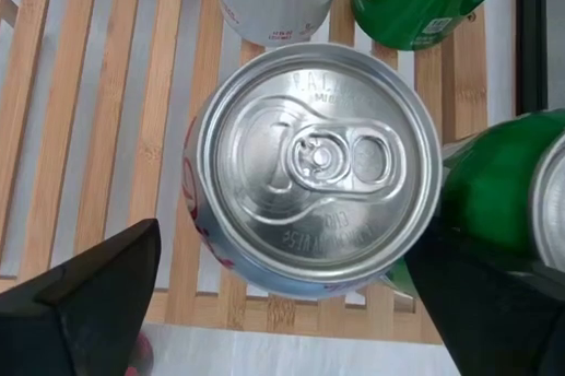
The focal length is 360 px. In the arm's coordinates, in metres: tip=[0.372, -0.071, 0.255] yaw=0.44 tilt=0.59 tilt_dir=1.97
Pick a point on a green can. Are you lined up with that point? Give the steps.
Green can: at (496, 190)
Where the gripper would land: (281, 237)
Error right in the picture ≈ 0.053 m
Error up in the picture ≈ 0.010 m
Picture right, in the arm's axes = (cos(yaw), sin(yaw)) = (cos(0.44), sin(0.44)) = (0.905, 0.426)
Picture up, in the arm's axes = (-sin(yaw), cos(yaw)) = (-0.426, 0.905)
Move = error right · picture right + error up · picture up = 0.053 · (0.905, 0.426) + 0.010 · (-0.426, 0.905) = (0.044, 0.032) m
Target = tip + move = (0.372, -0.071) + (0.044, 0.032) = (0.416, -0.039) m
Length of the move = √(0.044² + 0.032²) = 0.054 m
Lined up (within 0.02 m)? 0.054 ≥ 0.02, so no
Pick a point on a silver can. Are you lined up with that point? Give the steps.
Silver can: at (314, 169)
Where the gripper would land: (281, 237)
Error right in the picture ≈ 0.004 m
Error up in the picture ≈ 0.014 m
Picture right, in the arm's axes = (cos(yaw), sin(yaw)) = (cos(0.44), sin(0.44)) = (0.905, 0.426)
Picture up, in the arm's axes = (-sin(yaw), cos(yaw)) = (-0.426, 0.905)
Move = error right · picture right + error up · picture up = 0.004 · (0.905, 0.426) + 0.014 · (-0.426, 0.905) = (-0.002, 0.014) m
Target = tip + move = (0.372, -0.071) + (-0.002, 0.014) = (0.370, -0.057) m
Length of the move = √((-0.002)² + 0.014²) = 0.014 m
Lined up (within 0.02 m)? 0.014 < 0.02, so yes
